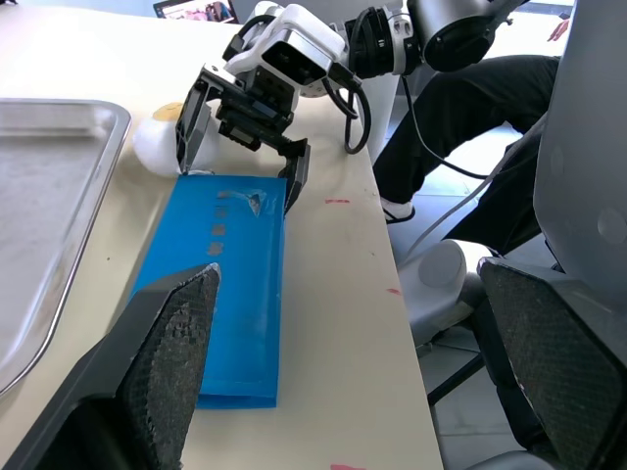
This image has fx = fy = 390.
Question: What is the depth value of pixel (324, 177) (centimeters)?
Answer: 34.2 centimeters

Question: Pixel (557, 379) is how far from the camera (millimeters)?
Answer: 71 millimeters

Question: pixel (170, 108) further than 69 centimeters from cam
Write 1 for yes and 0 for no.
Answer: 0

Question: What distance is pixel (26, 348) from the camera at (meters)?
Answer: 0.191 meters

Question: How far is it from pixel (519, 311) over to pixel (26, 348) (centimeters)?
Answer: 22.2 centimeters

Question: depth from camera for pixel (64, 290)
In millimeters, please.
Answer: 219 millimeters

